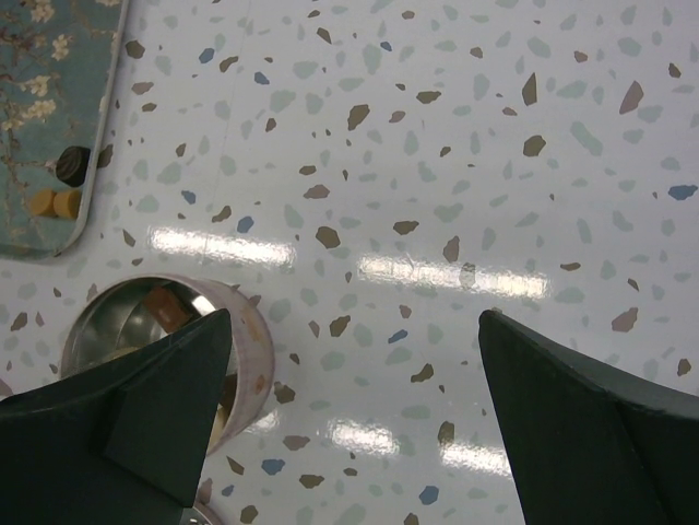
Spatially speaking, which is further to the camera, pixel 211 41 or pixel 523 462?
pixel 211 41

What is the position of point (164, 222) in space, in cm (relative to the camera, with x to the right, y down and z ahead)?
(-16.5, -4.0, 36.4)

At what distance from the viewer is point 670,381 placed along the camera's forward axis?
300 mm

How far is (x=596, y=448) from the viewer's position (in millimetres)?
77

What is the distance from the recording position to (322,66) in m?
0.36

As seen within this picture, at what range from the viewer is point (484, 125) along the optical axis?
334 mm

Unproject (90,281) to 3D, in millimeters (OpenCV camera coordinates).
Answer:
(-232, 11, 368)

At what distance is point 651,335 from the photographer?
304mm

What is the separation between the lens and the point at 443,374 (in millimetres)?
321

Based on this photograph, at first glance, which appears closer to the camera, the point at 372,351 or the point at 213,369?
the point at 213,369

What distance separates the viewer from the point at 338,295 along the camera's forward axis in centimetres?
33.7

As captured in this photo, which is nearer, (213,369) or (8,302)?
(213,369)

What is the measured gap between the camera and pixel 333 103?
0.35m

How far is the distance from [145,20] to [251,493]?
16.47 inches

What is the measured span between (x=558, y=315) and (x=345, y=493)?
0.21 m

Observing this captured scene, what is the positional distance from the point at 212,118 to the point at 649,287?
14.52 inches

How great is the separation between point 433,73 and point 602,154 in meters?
0.14

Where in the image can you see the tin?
(165,329)
